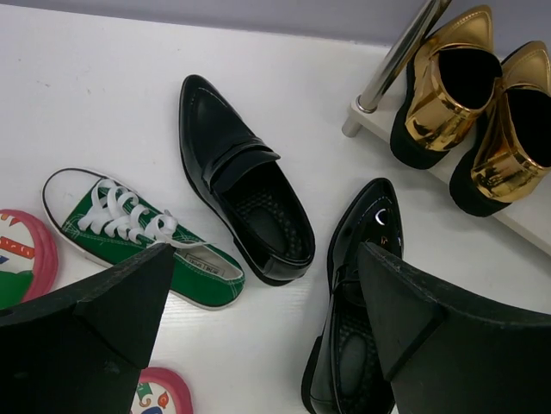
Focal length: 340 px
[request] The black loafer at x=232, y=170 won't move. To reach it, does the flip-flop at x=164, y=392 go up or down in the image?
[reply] up
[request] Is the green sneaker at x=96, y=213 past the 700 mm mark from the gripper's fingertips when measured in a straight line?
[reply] no
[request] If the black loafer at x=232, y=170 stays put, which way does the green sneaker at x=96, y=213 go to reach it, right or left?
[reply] right
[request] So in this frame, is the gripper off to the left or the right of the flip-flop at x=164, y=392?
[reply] right
